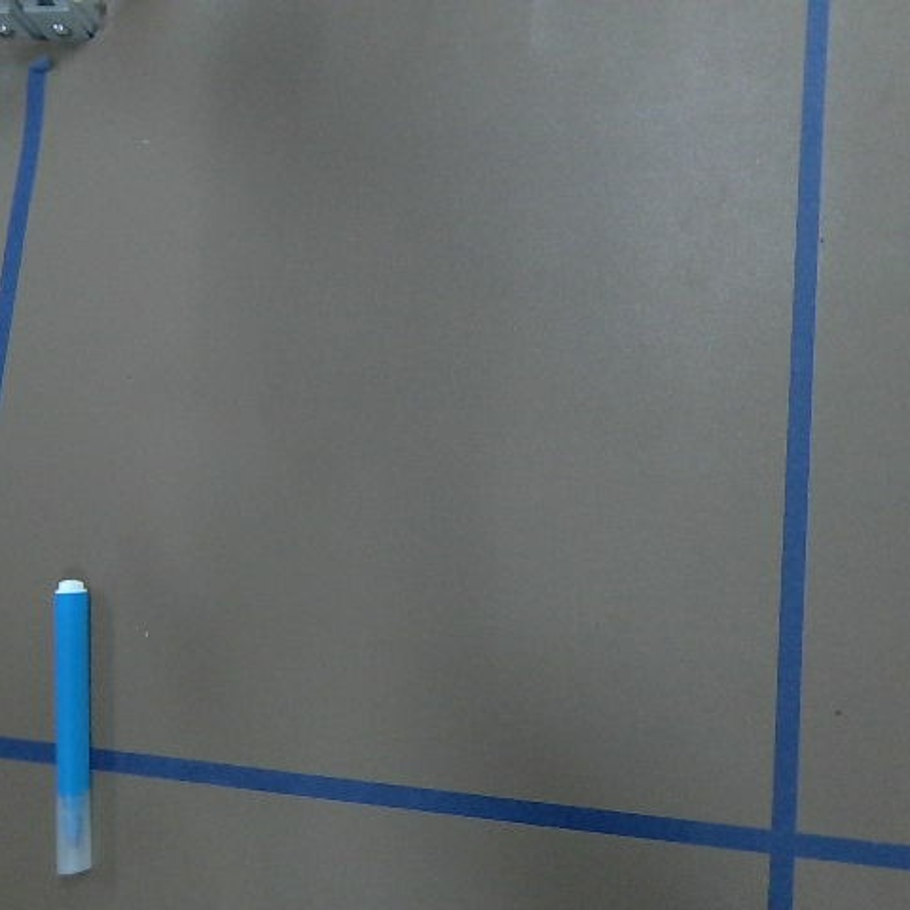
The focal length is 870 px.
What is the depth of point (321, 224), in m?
0.441
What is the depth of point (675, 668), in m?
0.389
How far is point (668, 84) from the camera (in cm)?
42.7
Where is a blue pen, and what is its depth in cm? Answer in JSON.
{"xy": [71, 605], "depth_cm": 41.7}
